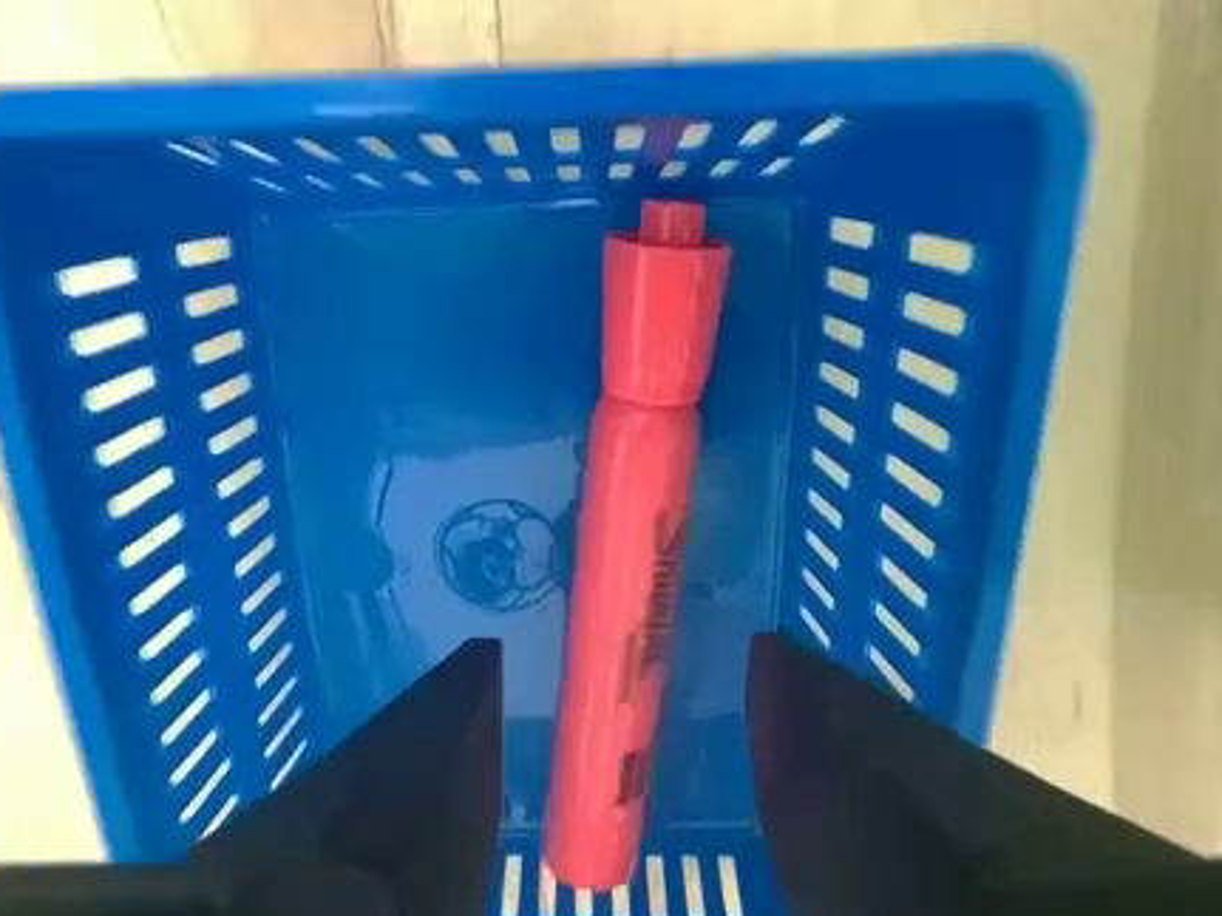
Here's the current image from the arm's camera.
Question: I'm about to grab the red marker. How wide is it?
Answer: around 0.017 m

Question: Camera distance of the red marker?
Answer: around 0.142 m

